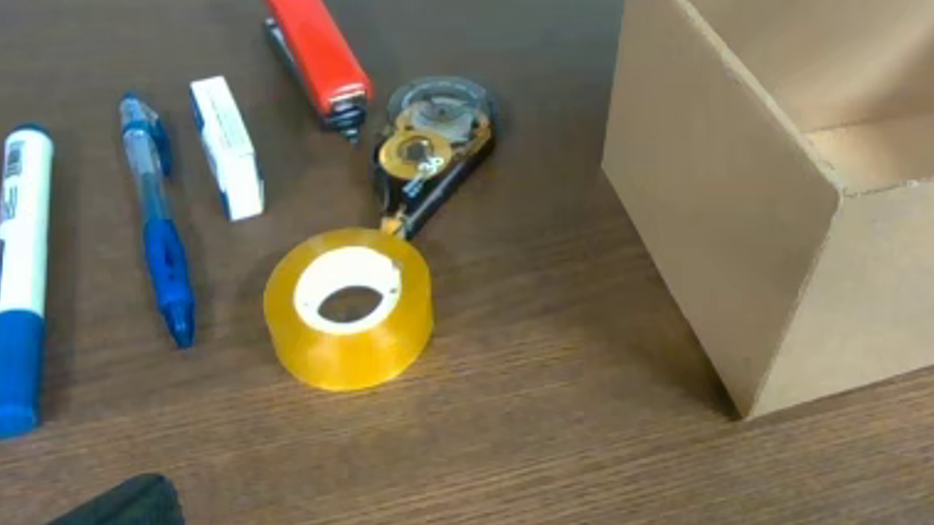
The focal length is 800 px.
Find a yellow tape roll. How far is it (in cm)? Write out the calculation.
Pixel: (346, 353)
Opposite edges: (264, 310), (432, 310)
Size in pixels = 432 - 264 = 168 px
Actual size ≈ 5.3 cm
Depth = focal length * actual size / size in pixels = 800 * 5.3 / 168 = 25.2 cm
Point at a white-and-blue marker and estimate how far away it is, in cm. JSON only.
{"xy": [11, 348], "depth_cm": 24.2}
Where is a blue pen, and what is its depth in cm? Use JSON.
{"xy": [149, 151], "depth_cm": 31.4}
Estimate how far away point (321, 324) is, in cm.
25.4
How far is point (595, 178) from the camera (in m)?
0.343
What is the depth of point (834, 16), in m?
0.330
